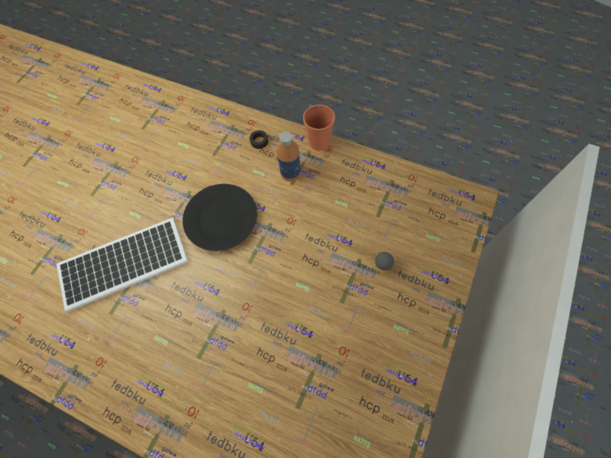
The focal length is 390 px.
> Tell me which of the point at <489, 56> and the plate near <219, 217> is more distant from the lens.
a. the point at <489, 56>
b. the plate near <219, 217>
a
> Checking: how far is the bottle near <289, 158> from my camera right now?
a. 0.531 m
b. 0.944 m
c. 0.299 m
b
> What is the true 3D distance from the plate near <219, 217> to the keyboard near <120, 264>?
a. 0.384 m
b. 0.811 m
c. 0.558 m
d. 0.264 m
d
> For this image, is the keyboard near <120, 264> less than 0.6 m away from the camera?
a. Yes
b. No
b
